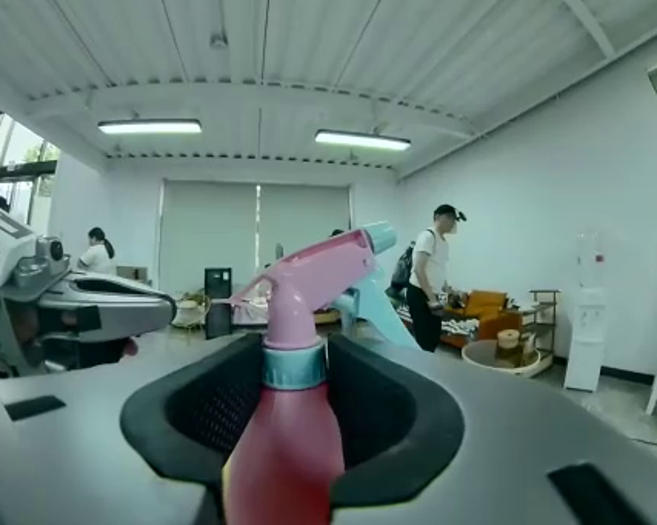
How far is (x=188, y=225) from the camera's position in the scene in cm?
337.2

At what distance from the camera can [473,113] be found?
2.226 metres

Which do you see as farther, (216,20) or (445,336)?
(445,336)

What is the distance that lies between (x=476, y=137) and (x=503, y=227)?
117.3 cm

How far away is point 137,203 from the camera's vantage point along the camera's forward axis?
3.022m

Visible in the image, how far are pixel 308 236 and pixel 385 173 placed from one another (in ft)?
6.278

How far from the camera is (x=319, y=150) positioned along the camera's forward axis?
327.7 cm

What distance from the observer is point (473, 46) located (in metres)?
1.232

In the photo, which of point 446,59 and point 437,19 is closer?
point 437,19

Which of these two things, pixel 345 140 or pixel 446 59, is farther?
pixel 345 140

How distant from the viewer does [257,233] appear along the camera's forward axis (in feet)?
12.114

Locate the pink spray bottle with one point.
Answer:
(279,471)

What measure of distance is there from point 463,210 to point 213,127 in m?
3.578

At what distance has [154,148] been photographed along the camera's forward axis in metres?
2.709

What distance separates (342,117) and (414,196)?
215.3 centimetres

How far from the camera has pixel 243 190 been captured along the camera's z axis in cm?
357.4

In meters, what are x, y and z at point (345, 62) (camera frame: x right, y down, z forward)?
(0.182, -1.643, 1.490)

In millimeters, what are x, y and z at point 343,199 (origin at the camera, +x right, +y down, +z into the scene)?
(289, -1122, 4048)
